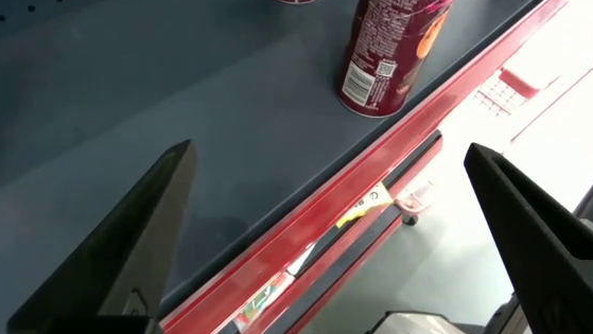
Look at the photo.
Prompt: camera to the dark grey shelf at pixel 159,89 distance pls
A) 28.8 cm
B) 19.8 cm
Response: A) 28.8 cm

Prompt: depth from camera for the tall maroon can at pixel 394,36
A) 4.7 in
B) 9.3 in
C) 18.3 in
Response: B) 9.3 in

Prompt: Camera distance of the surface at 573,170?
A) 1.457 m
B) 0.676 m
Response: A) 1.457 m

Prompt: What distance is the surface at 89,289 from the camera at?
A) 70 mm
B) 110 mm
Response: A) 70 mm

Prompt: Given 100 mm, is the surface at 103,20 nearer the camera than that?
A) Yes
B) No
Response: B) No

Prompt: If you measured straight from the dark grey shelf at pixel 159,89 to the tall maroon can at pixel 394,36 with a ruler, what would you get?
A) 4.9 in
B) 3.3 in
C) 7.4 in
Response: C) 7.4 in

